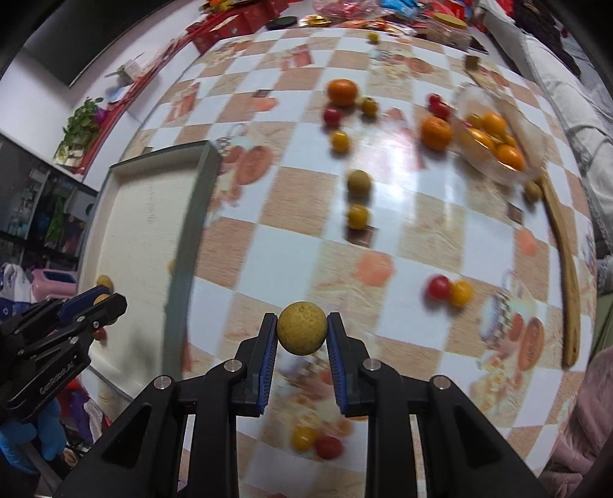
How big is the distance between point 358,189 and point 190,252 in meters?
0.165

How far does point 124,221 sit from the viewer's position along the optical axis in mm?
258

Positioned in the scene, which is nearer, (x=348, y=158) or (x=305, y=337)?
(x=305, y=337)

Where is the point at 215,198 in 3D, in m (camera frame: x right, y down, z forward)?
(-0.092, -0.068, 0.236)

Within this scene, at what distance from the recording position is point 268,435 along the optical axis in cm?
17.0

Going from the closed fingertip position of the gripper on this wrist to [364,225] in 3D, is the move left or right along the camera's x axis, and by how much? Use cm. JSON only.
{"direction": "right", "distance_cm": 5.0}

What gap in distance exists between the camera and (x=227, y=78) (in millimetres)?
298

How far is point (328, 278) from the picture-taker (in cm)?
19.2

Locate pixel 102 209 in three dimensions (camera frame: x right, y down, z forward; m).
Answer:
(-0.301, -0.079, 0.257)

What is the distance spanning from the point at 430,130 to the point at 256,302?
0.231 meters

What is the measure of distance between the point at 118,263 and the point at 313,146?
0.284 m

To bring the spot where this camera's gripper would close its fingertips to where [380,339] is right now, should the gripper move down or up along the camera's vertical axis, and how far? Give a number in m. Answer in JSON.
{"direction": "down", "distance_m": 0.025}

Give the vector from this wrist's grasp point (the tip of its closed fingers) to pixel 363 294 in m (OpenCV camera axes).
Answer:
(0.049, -0.010, 0.054)

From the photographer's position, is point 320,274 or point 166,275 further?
point 166,275

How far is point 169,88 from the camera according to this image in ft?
3.981

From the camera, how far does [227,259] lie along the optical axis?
21.6 centimetres

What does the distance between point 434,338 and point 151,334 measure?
0.915 feet

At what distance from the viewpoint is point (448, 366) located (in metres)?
0.153

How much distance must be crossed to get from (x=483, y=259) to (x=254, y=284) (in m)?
0.209

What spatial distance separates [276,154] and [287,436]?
0.277 m

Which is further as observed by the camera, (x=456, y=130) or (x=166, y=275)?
(x=166, y=275)

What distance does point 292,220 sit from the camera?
21.0 centimetres

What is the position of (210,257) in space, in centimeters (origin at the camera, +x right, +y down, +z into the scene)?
(-8.8, -0.4, 22.0)

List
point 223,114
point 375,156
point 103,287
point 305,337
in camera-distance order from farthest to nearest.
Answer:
point 223,114 > point 375,156 > point 103,287 > point 305,337

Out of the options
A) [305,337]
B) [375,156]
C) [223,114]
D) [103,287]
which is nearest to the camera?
[305,337]

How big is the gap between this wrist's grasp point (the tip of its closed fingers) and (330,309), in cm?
6.1

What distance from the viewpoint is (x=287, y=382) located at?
179mm
